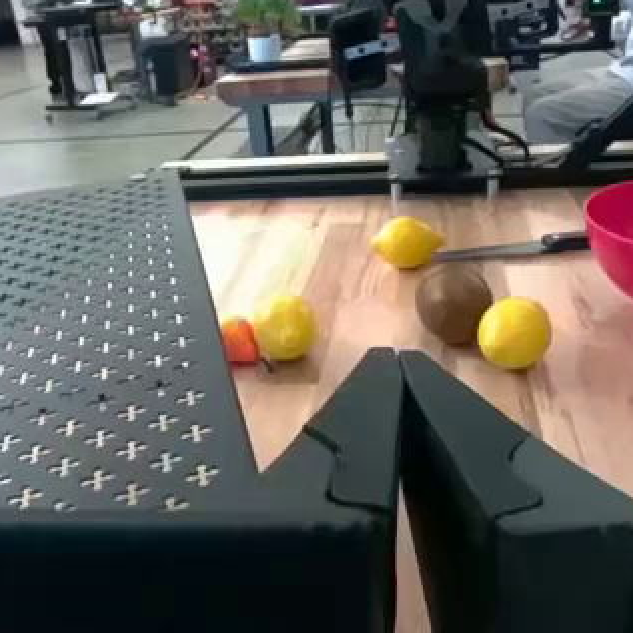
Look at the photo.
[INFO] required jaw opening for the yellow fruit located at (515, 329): 4.4 cm
